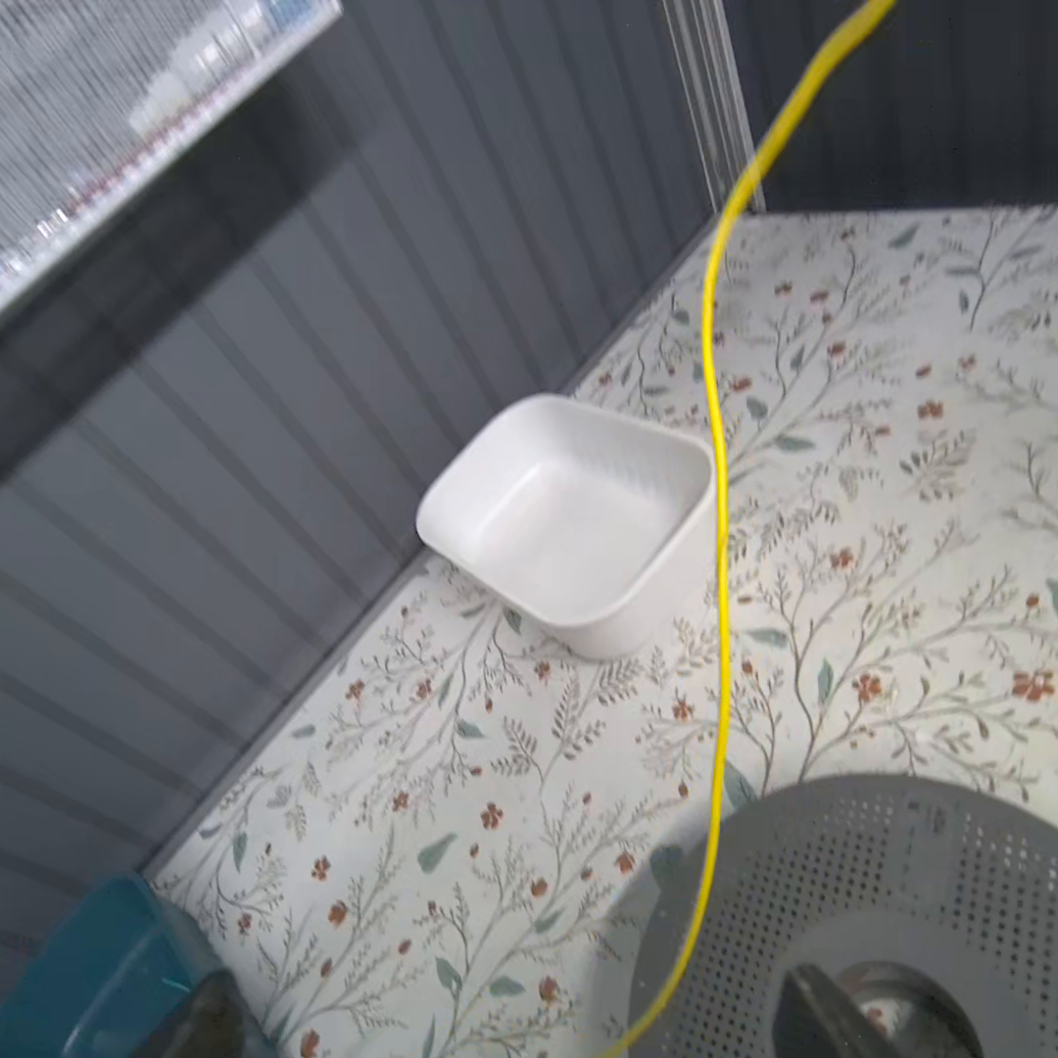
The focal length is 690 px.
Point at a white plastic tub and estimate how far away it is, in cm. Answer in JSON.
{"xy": [572, 513], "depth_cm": 58.9}
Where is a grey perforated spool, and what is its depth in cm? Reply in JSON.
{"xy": [912, 874], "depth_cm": 27.4}
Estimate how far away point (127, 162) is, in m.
0.353
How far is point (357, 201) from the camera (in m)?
0.551
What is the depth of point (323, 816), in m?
0.535
